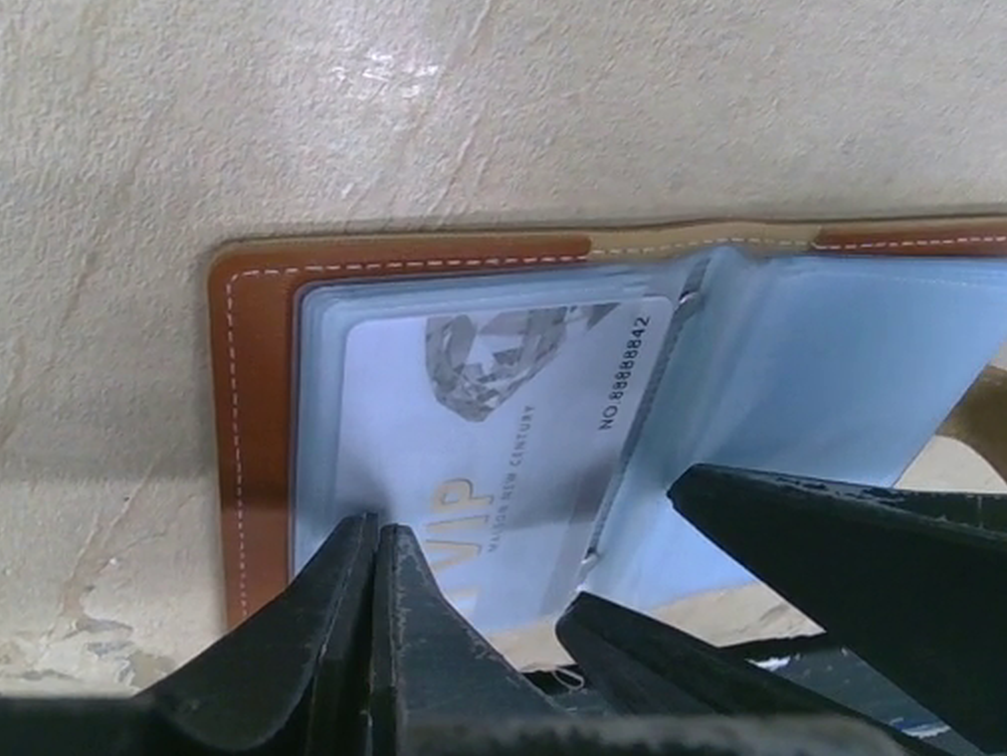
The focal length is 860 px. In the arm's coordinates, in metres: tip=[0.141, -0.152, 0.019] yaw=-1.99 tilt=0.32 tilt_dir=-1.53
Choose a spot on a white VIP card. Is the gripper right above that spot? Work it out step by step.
White VIP card: pixel (502, 420)
Spot straight below the gripper: (356, 476)
Offset right in the image ≈ 0.024 m
Offset up in the image ≈ 0.015 m
Image right, in the arm's axes = (cos(yaw), sin(yaw)) = (cos(-1.99), sin(-1.99)) = (-0.407, -0.913)
Image up, in the arm's axes = (-sin(yaw), cos(yaw)) = (0.913, -0.407)
Move = offset right × image right + offset up × image up = 0.024 × (-0.407, -0.913) + 0.015 × (0.913, -0.407) = (0.004, -0.028) m
Target = tip + move = (0.141, -0.152) + (0.004, -0.028) = (0.145, -0.180) m
Distance to move = √(0.004² + (-0.028)²) = 0.028 m
Lined up (within 0.02 m)? 0.028 ≥ 0.02, so no
